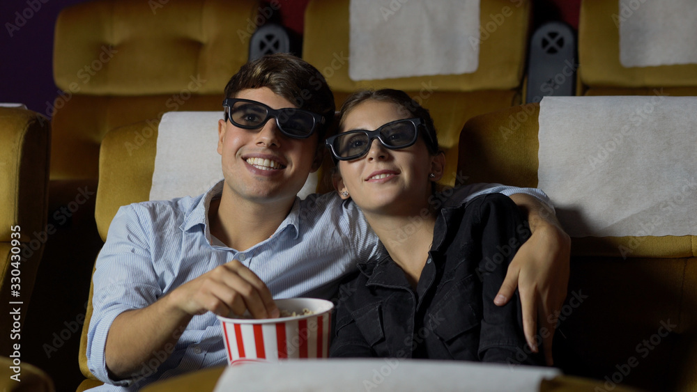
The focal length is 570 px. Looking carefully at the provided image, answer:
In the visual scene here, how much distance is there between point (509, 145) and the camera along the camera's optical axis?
1235 millimetres

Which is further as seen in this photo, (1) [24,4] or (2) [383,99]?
(1) [24,4]

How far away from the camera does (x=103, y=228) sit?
1.38 meters

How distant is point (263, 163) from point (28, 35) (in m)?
2.17

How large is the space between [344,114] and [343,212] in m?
0.22

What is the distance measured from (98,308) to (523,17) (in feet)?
4.93

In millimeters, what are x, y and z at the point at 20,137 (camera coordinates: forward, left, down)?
(1286, 736, -131)

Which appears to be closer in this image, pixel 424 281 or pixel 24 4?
pixel 424 281

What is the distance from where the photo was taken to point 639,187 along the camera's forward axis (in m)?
1.16

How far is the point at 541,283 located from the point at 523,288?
0.11 feet

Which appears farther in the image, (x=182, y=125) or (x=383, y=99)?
(x=182, y=125)

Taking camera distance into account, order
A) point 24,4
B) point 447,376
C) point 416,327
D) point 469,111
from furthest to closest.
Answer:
point 24,4, point 469,111, point 416,327, point 447,376

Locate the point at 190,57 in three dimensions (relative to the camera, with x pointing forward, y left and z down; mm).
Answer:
(2189, 603, -530)

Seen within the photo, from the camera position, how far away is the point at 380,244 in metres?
1.29

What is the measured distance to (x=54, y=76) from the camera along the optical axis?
250 cm

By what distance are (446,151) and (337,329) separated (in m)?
0.82

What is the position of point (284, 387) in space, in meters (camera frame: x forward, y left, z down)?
(0.44, 0.05, 0.15)

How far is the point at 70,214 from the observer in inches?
61.1

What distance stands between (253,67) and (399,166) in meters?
0.40

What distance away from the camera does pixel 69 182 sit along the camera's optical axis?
1.64 m

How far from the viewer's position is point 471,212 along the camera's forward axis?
1.09 meters

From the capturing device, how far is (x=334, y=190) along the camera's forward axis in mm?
1368

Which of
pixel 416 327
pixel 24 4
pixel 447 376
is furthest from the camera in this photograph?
pixel 24 4
